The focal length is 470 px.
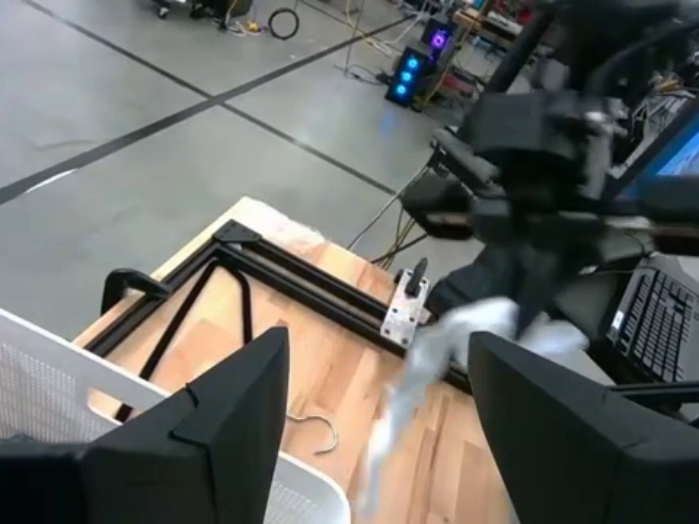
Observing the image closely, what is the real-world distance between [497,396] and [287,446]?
0.502 m

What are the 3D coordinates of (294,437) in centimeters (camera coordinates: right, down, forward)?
(-6.5, 20.9, 55.7)

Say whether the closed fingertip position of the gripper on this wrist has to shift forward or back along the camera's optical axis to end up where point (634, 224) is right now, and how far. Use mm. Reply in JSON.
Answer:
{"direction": "forward", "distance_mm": 160}

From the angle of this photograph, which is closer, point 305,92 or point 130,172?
point 130,172

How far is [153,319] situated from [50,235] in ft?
4.634

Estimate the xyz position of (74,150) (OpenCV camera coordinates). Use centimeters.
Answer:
(-127.1, -51.5, 213.9)

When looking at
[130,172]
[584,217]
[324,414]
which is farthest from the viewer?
[130,172]

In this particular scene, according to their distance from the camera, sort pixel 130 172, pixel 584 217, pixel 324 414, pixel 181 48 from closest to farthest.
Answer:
pixel 584 217 < pixel 324 414 < pixel 130 172 < pixel 181 48

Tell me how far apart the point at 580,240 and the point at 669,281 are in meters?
0.890

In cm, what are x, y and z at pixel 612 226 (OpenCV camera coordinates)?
(15.1, -2.0, 27.4)

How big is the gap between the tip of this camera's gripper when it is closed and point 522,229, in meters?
0.220

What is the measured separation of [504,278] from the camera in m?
0.310

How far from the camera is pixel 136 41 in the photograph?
3181 millimetres

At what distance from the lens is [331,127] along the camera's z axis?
3.236 metres

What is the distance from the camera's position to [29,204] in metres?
1.793

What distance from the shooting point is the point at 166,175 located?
2.245 m

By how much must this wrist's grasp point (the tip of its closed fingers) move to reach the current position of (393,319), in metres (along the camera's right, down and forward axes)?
(0.061, 0.069, 0.624)

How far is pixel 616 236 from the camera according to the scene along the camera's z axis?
27.6cm

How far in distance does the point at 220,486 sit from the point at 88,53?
11.634 feet

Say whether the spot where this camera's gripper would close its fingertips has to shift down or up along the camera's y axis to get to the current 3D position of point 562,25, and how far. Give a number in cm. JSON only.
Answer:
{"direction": "up", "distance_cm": 15.4}

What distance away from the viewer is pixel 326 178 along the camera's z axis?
2769mm

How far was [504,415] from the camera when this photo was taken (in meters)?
0.088

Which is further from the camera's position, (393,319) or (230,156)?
(230,156)

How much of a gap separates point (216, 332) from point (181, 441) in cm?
59.8

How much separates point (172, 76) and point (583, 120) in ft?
10.567

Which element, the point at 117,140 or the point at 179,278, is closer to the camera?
the point at 179,278

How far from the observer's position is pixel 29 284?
1530 millimetres
